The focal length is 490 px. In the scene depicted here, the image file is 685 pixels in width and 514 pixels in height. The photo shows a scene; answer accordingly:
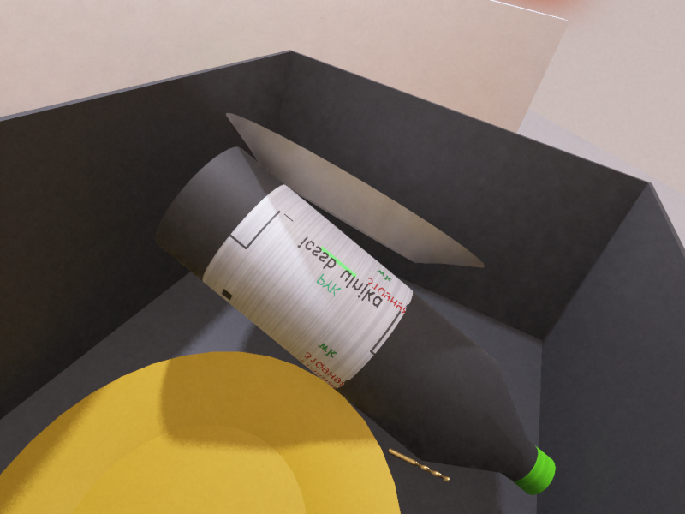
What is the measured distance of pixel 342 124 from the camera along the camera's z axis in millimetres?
557

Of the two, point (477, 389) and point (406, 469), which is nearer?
point (477, 389)

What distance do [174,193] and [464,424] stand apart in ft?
1.015

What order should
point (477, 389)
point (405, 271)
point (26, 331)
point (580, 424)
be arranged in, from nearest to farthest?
point (477, 389) → point (26, 331) → point (580, 424) → point (405, 271)

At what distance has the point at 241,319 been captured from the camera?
490 millimetres

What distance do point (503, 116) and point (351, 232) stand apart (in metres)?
0.733

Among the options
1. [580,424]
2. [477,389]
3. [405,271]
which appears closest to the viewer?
[477,389]

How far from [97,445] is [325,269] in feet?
0.642

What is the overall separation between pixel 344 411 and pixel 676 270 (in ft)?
0.833

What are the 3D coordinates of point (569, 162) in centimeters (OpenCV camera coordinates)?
(22.9, -9.5, 48.9)

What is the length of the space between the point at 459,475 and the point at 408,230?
22.8cm

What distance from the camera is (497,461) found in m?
0.323

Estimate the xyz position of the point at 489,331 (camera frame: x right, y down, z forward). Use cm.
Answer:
(17.5, 8.8, 57.9)

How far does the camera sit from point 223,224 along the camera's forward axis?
29.7 centimetres

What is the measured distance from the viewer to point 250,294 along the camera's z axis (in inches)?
12.01

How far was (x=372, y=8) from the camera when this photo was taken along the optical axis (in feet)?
2.779

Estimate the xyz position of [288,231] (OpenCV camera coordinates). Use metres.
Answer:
(-0.034, -0.016, 0.303)

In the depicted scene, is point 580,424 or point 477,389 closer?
point 477,389

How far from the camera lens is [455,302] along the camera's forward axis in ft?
1.997

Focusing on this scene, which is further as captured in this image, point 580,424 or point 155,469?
point 580,424

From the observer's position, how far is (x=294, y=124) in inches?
22.78

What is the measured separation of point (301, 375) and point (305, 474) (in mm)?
68

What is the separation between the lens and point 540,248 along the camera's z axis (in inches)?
21.25
